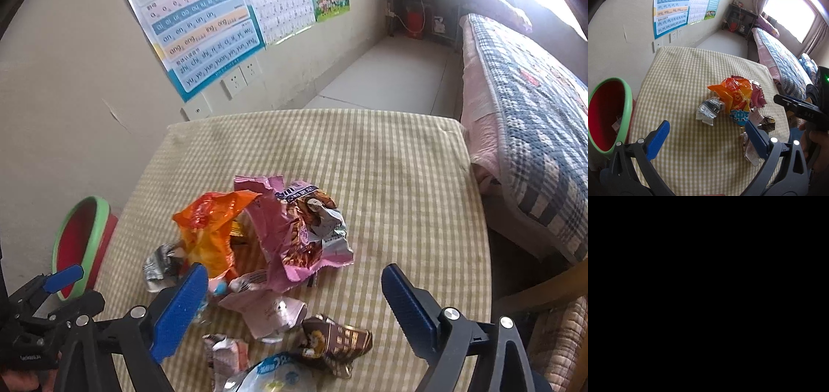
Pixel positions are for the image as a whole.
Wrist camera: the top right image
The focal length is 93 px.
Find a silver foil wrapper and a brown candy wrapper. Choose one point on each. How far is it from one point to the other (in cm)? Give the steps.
Silver foil wrapper: pixel (708, 110), depth ≈ 18.8 cm
Brown candy wrapper: pixel (768, 123), depth ≈ 21.2 cm
Gap across the image ≈ 17.4 cm
Depth gap = 21.2 - 18.8 = 2.4 cm
Total distance = √(gap across the image² + depth gap²) = √(17.4² + 2.4²) = 17.6 cm
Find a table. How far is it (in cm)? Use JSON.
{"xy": [681, 72], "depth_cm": 27.3}
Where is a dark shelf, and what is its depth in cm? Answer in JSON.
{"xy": [740, 19], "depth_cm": 158.5}
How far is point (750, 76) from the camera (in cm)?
34.4
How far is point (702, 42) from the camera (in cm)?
121.4
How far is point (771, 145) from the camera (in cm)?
5.8
